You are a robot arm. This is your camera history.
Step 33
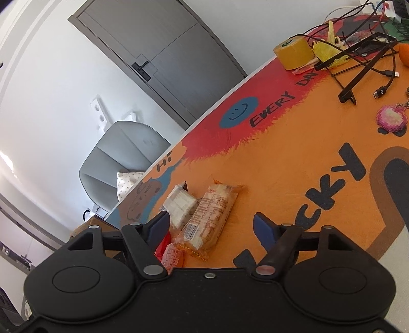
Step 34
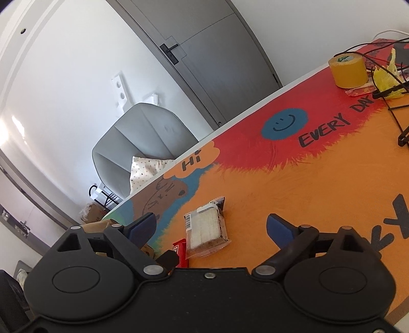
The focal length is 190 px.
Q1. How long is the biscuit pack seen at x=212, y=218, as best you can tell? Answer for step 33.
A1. 8.8 cm

